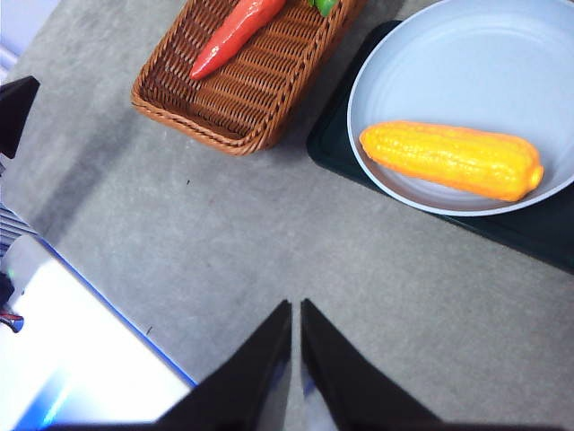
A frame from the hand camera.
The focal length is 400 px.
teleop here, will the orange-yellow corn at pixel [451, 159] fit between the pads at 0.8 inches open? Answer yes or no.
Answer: no
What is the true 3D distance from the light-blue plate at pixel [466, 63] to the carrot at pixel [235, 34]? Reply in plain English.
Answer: The straight-line distance between the light-blue plate at pixel [466, 63] and the carrot at pixel [235, 34] is 9.4 inches.
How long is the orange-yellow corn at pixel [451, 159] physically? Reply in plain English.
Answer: At its longest, the orange-yellow corn at pixel [451, 159] measures roughly 5.2 inches.
